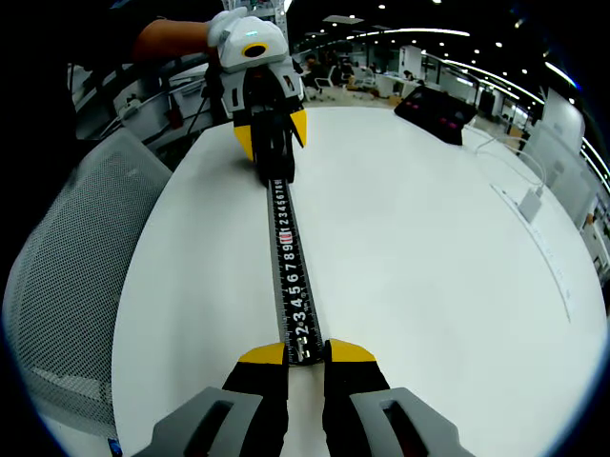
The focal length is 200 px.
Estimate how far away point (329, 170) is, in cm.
25.2
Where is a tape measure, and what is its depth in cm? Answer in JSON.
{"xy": [297, 318], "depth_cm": 12.7}
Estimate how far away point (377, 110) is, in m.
0.469
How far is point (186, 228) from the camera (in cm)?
20.6
